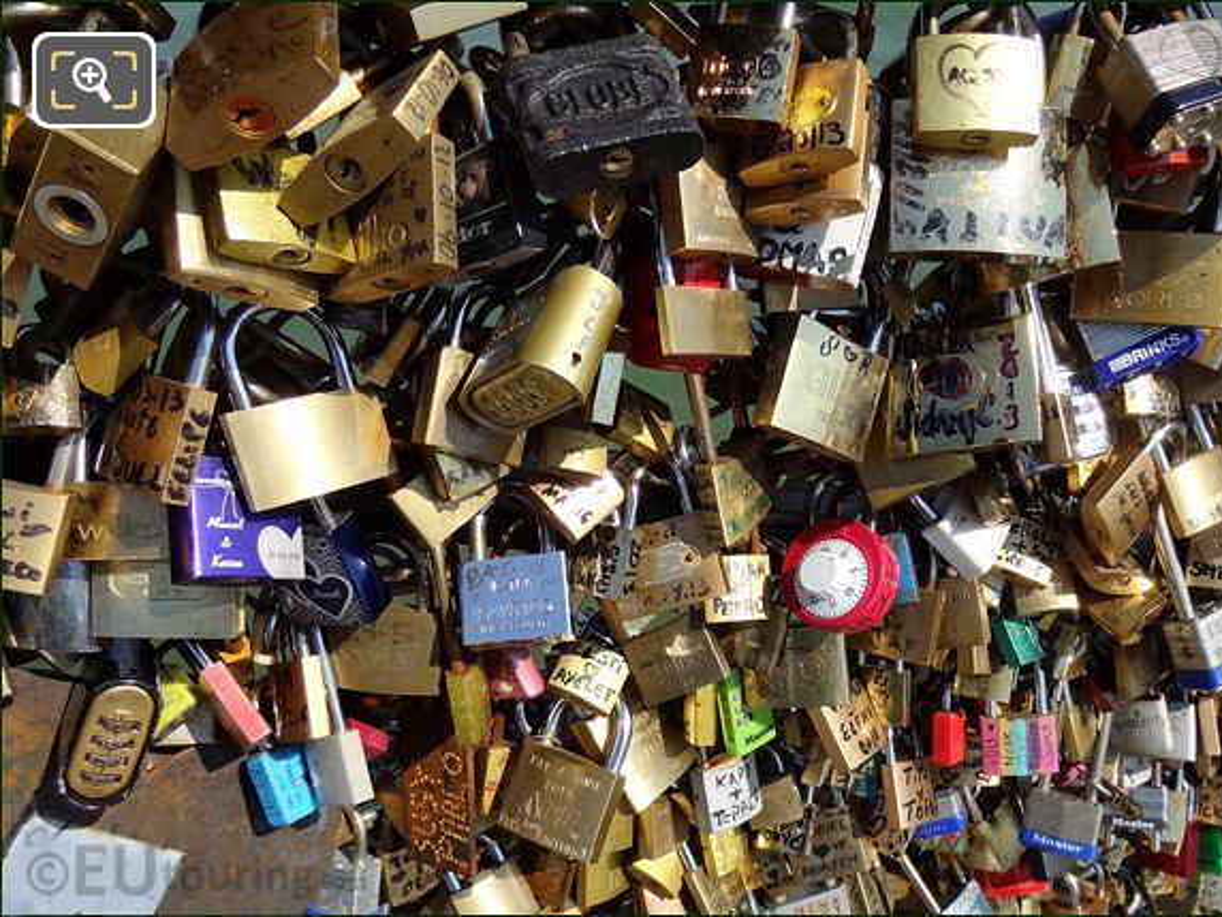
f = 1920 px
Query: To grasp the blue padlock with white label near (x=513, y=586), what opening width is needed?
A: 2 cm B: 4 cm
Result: B: 4 cm
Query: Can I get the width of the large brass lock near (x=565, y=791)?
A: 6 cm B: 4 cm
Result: B: 4 cm
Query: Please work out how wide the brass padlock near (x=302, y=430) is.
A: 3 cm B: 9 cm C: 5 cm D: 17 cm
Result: C: 5 cm
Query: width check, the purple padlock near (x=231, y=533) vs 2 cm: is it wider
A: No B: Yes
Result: B: Yes
